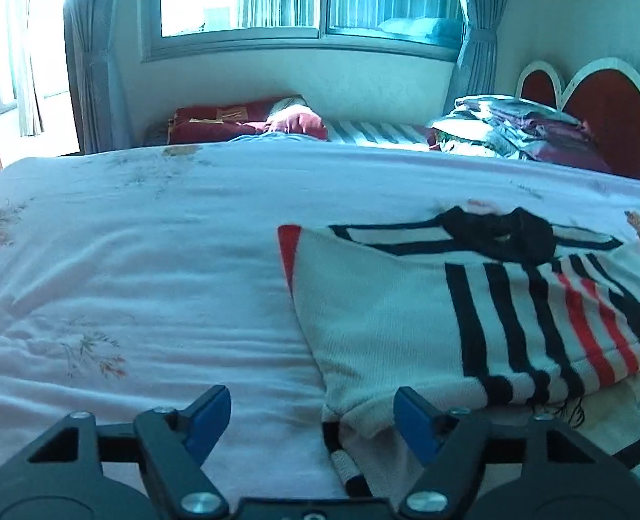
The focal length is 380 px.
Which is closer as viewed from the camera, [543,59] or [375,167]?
[375,167]

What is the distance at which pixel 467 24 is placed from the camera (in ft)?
5.49

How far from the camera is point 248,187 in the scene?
452 mm

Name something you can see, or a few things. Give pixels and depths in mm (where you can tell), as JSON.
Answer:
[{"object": "pale pink floral sheet", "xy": [119, 272], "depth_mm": 302}, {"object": "red headboard", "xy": [618, 103]}, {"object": "small white sweater", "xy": [402, 314], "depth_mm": 269}]

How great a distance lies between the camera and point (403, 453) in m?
0.18

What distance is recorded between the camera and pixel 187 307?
27.7 centimetres

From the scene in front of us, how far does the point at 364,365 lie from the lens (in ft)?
0.74

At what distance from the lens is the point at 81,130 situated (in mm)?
1600

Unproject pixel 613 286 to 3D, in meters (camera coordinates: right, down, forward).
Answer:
(0.318, 0.019, 0.326)

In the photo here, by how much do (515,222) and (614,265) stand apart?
0.14 meters

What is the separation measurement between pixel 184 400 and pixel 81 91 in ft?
6.24

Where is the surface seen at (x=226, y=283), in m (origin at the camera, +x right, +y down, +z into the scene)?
(-0.076, 0.018, 0.306)

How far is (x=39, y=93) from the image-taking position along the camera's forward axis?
2.66 meters

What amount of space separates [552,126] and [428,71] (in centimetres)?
96.2

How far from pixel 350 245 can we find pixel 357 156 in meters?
0.29

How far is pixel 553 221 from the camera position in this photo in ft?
1.51

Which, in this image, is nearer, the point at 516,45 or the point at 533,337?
the point at 533,337

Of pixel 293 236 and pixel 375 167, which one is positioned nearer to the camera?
pixel 293 236
